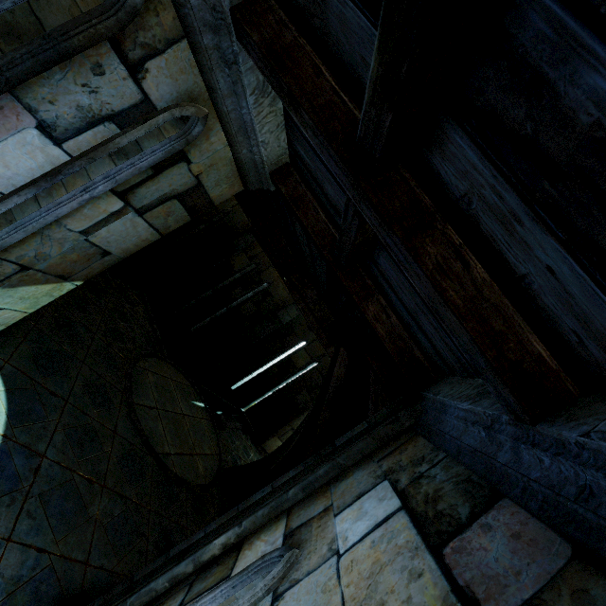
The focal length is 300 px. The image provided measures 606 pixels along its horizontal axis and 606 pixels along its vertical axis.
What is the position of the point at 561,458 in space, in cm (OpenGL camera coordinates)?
(101, -61, -119)

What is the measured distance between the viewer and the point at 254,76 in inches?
93.6

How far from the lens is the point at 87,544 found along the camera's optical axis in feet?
11.7

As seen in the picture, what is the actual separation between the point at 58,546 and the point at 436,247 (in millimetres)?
4755

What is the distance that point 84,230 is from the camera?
9.84ft

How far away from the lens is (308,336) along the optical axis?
1186 cm

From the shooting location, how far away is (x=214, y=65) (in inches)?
89.8

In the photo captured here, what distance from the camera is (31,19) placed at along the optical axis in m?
1.69

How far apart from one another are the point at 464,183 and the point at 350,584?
1912mm

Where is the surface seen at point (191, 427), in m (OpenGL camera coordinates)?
(-2.73, -3.06, -7.45)

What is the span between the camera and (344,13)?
1.44m

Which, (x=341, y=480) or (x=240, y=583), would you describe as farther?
(x=341, y=480)

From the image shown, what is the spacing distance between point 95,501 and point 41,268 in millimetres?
3084

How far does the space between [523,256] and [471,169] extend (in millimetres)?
432

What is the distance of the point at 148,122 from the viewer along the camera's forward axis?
7.78 ft

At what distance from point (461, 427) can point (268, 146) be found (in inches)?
120

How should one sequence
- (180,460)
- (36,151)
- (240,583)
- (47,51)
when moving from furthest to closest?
(180,460) > (36,151) > (240,583) > (47,51)

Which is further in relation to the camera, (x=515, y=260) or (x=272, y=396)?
(x=272, y=396)

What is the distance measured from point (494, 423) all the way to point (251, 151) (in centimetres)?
318

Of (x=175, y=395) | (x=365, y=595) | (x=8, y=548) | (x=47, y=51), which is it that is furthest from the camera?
(x=175, y=395)

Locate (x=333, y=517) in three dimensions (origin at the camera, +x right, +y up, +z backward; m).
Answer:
(0.21, -1.46, -2.07)

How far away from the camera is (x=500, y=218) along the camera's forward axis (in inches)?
50.8

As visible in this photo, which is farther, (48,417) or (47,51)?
(48,417)
